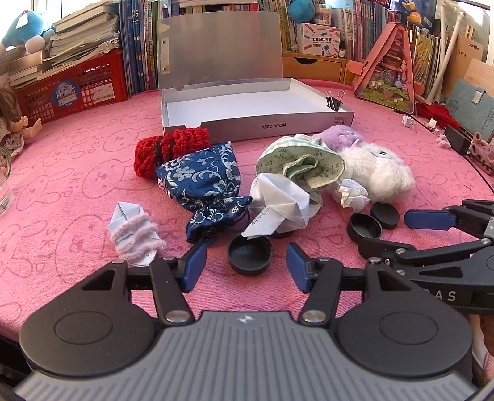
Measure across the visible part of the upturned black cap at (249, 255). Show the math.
Actual size ~ 3.3 cm
Edge pixels: (227, 255), (271, 256)
Size in the image = sqrt((271 - 227)**2 + (256 - 255)**2) = 44 px
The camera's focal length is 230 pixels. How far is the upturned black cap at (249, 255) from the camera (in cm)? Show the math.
Depth = focal length * actual size / size in the image = 230 * 3.3 / 44 = 17.2 cm
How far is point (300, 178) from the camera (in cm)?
19.9
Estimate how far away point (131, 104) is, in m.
0.474
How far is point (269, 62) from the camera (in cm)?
52.1
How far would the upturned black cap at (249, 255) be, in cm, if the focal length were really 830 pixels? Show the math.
Depth = focal length * actual size / size in the image = 830 * 3.3 / 44 = 62.2 cm
